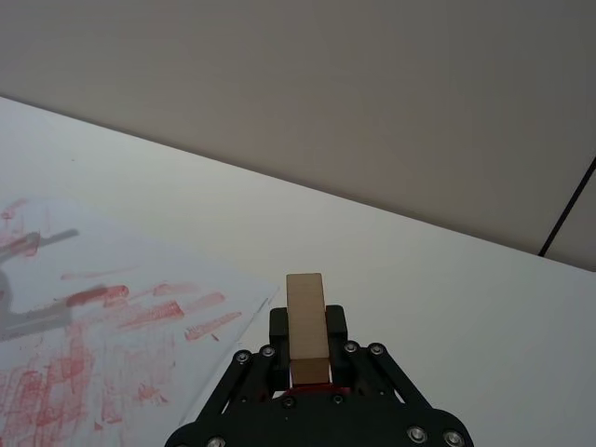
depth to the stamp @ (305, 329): 15.7 cm
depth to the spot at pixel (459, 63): 29.3 cm
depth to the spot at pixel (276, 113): 39.2 cm
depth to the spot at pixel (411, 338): 27.3 cm
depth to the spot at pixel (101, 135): 48.9 cm
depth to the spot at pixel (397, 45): 30.5 cm
